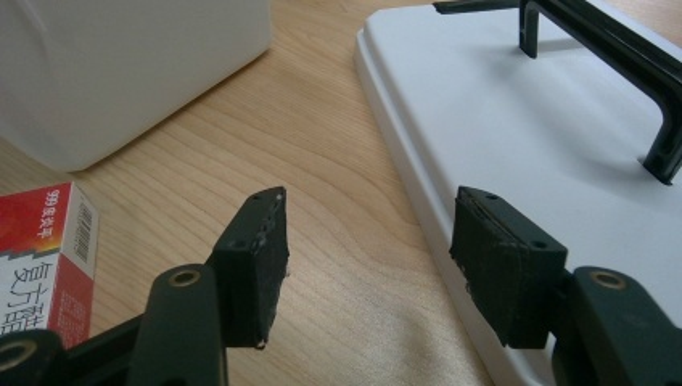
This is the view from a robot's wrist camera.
> Estimate depth: pixel (x=513, y=74). Give it in cm. Use a full sentence.
As far as I can tell, pixel (x=513, y=74) is 18.2 cm from the camera.
> How far into the scene is pixel (x=398, y=108), counting from the camera? Give it in cm. Use a full sentence.
The estimated depth of pixel (x=398, y=108) from the camera is 17.6 cm.
> Report the point-to-point distance between pixel (x=481, y=354) and pixel (x=84, y=52). Give it in cm. Use a full sentence.
The 3D distance between pixel (x=481, y=354) and pixel (x=84, y=52) comes to 19.3 cm.
> At what distance from the camera does pixel (x=84, y=52) appear? Give it in cm. Use a full sentence.
The camera is separated from pixel (x=84, y=52) by 14.2 cm.
